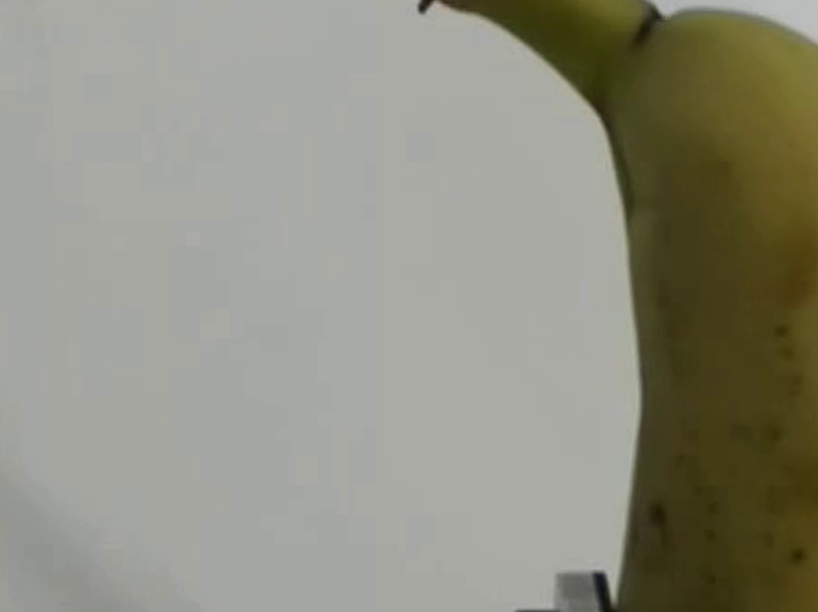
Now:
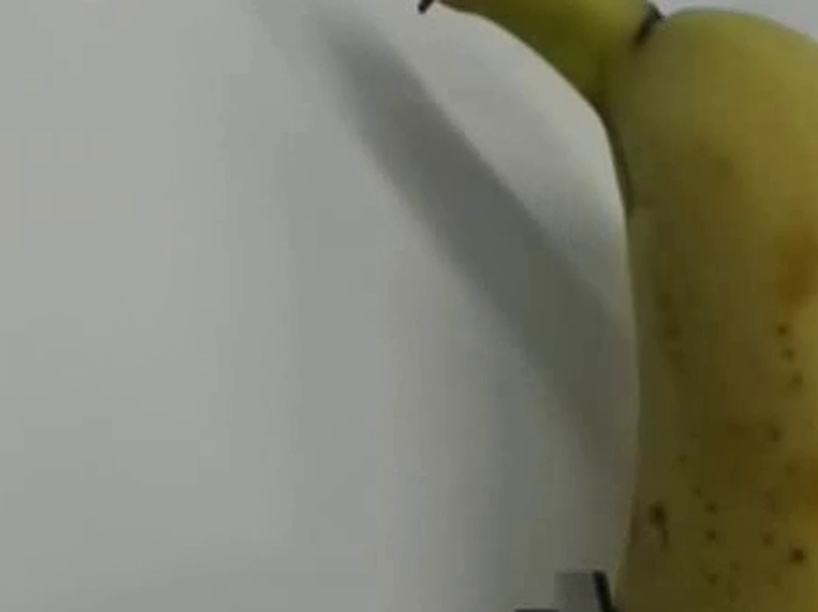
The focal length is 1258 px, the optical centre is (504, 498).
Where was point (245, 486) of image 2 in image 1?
[345, 533]
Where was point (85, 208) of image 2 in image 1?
[254, 363]
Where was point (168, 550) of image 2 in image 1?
[295, 574]
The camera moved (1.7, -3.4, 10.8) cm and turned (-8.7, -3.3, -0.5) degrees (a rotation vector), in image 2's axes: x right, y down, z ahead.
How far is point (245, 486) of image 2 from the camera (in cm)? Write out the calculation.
Match in image 1: (345, 533)
Lens distortion: small
Without the rotation = (345, 533) rotated by (8.7, 3.3, 0.5) degrees = (418, 340)
Disparity in x = 418 − 245 = 173 px
Pixels from centre = 418 − 504 = -86 px
Depth = (focal length × move right − pixels from centre × move ahead) ÷ disparity = (1258 × 1.7 − (-86) × 10.8) ÷ 173 = (2138.6 − (-928.8)) ÷ 173 = 3067.4 ÷ 173 = 17.7 cm
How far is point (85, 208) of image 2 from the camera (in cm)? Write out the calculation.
Match in image 1: (254, 363)
Lens distortion: small
Without the rotation = (254, 363) rotated by (8.7, 3.3, 0.5) degrees = (325, 165)
Disparity in x = 325 − 85 = 240 px
Pixels from centre = 325 − 504 = -179 px
Depth = (focal length × move right − pixels from centre × move ahead) ÷ disparity = (1258 × 1.7 − (-179) × 10.8) ÷ 240 = (2138.6 − (-1933.2)) ÷ 240 = 4071.8 ÷ 240 = 17.0 cm
